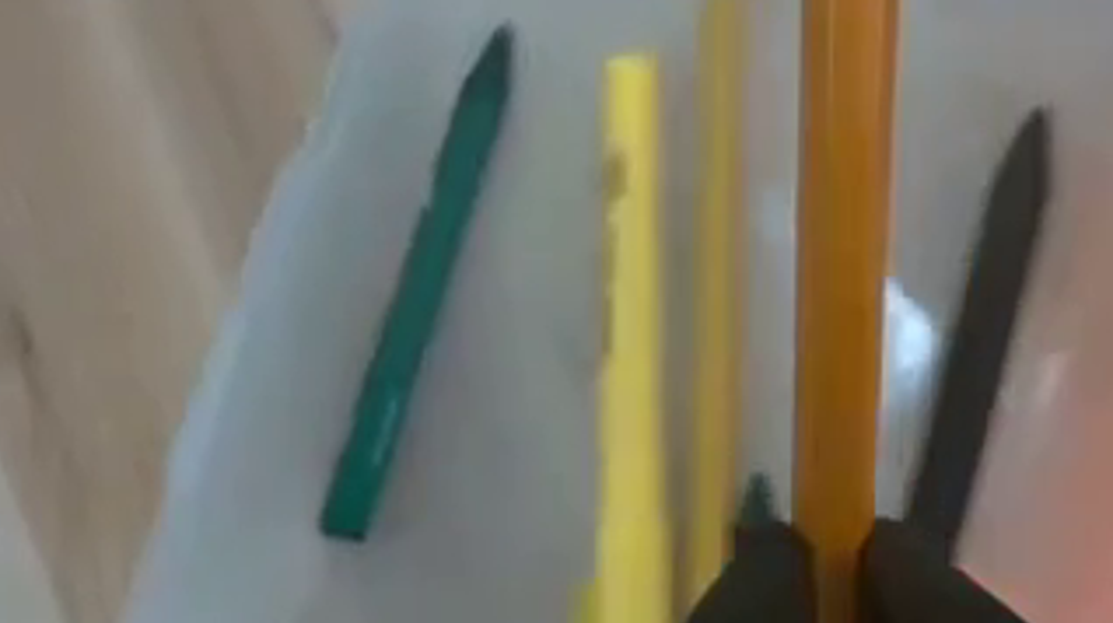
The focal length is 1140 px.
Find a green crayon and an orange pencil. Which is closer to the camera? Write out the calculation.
Green crayon: pixel (421, 278), depth ≈ 18.6 cm
Orange pencil: pixel (845, 159), depth ≈ 8.7 cm
Depths: 8.7 < 18.6
Closer to the camera: orange pencil
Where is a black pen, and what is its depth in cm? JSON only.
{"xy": [988, 316], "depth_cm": 18.7}
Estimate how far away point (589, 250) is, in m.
0.192
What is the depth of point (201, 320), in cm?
19.1
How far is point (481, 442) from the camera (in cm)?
19.0
